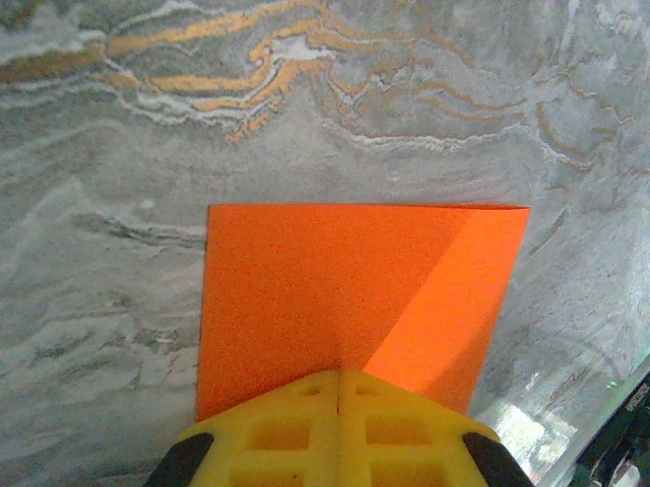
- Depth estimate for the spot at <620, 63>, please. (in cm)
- about 12.8 cm
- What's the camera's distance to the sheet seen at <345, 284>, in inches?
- about 3.3 in
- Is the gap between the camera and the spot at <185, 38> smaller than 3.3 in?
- yes
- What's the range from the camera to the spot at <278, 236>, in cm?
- about 7.0 cm
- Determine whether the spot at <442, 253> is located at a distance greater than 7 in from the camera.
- no
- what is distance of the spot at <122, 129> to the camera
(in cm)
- about 5.0 cm
